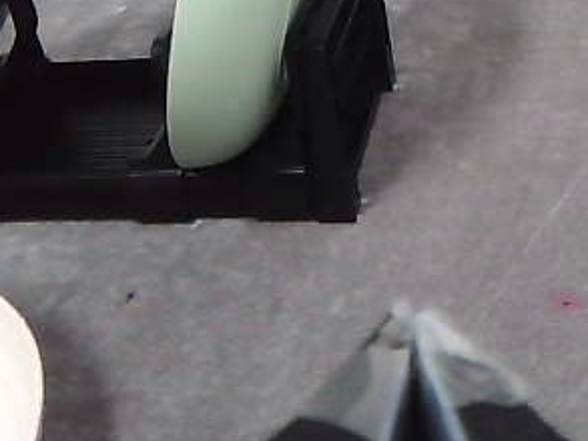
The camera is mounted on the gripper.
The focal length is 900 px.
Is the spot at pixel (478, 437) out past 70 mm from the camera?
Yep
Please determine how far apart the spot at pixel (478, 437) and the spot at pixel (338, 147) are.
About 257 mm
If you measured straight from the spot at pixel (310, 7) to the spot at pixel (524, 215) with a ruler, what would you get?
About 114 mm
Please report the distance between the lens and the spot at pixel (432, 265).
About 329 mm
Compute the norm of the vector from the spot at pixel (432, 265) to the spot at pixel (356, 403).
About 233 mm
What's the distance to the spot at pixel (356, 403) from the camera position?
About 100 mm
please estimate depth for the spot at pixel (310, 7)
About 335 mm
